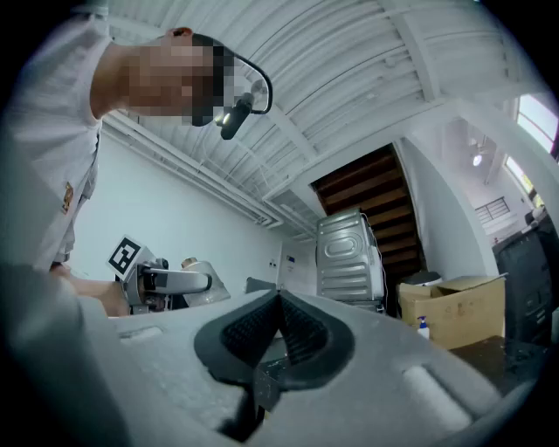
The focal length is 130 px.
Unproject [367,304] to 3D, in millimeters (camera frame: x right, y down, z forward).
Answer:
(627, 595, 762)

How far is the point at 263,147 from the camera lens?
5.598 feet

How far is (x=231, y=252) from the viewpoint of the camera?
6.972 feet

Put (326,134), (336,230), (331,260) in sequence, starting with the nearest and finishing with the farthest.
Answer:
1. (331,260)
2. (336,230)
3. (326,134)

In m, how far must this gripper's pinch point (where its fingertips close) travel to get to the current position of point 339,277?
1.114

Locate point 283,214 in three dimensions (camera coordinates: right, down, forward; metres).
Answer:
(0.053, -0.144, 2.411)

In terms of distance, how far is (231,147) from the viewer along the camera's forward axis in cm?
173.0

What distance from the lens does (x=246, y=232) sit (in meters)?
2.494

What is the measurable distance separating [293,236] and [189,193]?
2519 mm

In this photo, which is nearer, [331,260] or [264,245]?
[331,260]

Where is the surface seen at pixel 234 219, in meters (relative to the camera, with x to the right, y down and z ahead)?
(-0.861, -0.048, 2.391)

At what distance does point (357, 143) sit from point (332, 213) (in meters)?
1.173

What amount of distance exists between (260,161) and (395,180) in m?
1.878

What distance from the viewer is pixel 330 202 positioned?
2010 millimetres

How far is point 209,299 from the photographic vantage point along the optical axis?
153 millimetres

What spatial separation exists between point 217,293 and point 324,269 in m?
1.141

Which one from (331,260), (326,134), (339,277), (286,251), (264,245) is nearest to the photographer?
(339,277)

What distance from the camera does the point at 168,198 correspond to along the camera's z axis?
5.319 ft

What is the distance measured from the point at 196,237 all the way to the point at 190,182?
961 millimetres

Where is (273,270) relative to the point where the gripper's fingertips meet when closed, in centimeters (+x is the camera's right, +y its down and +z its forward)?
(-13.4, 95.6, 256.2)

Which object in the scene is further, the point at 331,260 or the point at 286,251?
the point at 286,251

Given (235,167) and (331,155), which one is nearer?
(331,155)

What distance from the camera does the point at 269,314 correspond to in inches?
3.62

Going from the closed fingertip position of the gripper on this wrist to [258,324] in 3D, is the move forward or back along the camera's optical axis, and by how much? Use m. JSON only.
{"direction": "back", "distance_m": 0.028}

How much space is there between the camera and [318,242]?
52.25 inches

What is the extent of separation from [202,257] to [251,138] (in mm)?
1843

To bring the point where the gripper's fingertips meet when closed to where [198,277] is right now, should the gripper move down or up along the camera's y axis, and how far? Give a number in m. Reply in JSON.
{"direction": "down", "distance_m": 0.023}
